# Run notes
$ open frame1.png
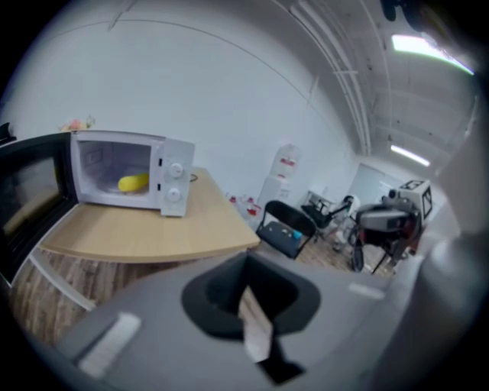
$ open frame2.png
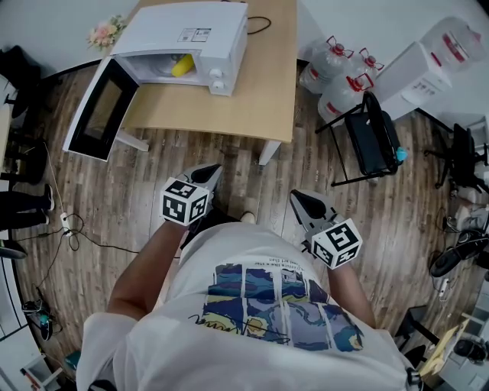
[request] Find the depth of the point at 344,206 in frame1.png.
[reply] around 57.6 inches
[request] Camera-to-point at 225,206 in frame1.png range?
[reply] around 21.5 inches
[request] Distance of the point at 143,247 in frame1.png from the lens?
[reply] around 8.4 inches
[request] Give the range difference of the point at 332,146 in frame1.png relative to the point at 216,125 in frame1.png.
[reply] around 45.7 inches
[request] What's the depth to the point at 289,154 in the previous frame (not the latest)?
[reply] around 53.0 inches
